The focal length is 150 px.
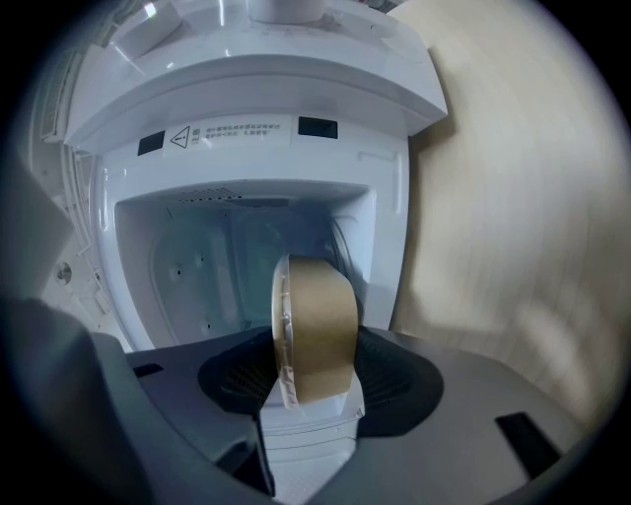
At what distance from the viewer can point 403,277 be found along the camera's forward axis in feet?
0.429

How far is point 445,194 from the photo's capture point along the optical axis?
3.31 inches

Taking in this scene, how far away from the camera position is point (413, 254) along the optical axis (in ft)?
0.392

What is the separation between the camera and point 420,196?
0.347 feet

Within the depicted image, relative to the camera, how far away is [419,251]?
113 millimetres

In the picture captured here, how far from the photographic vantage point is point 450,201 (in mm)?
82

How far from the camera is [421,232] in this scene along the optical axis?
0.110 meters

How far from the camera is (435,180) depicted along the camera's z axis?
0.090m

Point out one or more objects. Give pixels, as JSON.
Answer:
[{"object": "food container", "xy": [315, 330]}]
